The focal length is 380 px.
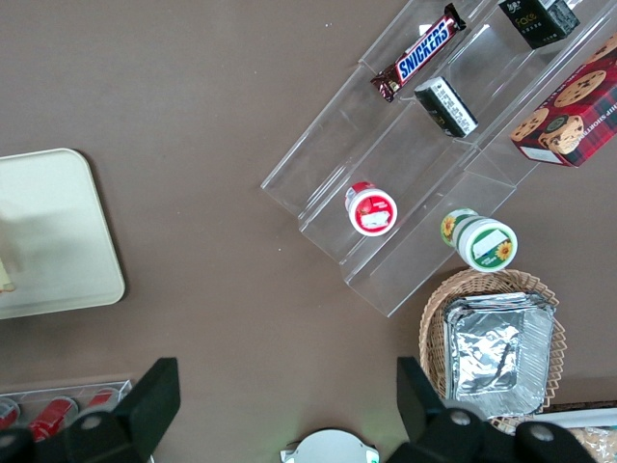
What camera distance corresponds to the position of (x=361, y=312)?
666 mm

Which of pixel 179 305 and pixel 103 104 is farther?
pixel 179 305

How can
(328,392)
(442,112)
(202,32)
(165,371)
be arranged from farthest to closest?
(328,392) → (202,32) → (442,112) → (165,371)

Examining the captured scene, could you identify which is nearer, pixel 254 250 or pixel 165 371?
pixel 165 371

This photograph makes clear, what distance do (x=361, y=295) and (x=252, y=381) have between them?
0.853 feet

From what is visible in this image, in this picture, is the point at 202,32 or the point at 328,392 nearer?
the point at 202,32

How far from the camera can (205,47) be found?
1.766ft

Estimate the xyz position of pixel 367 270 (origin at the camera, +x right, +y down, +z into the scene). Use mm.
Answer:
(85, 67, 611)

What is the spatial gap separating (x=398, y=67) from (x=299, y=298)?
38.9 cm

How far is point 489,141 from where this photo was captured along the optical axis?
0.570 meters

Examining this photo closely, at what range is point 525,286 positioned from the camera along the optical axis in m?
0.626

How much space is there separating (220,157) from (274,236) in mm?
150

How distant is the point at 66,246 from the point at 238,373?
357mm

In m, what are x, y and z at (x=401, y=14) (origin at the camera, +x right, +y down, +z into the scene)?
(0.120, -0.294, 0.530)

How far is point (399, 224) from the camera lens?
592mm

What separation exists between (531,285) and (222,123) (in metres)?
0.549

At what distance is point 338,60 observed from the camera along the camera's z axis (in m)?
0.549

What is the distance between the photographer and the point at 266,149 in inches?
22.94

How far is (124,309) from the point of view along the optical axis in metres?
0.651

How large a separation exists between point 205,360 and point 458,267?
1.553ft

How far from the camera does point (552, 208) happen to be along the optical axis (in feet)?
2.044

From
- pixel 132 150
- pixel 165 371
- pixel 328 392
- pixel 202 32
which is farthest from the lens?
pixel 328 392

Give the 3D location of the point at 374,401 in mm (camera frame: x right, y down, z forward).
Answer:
(113, 326, 723)
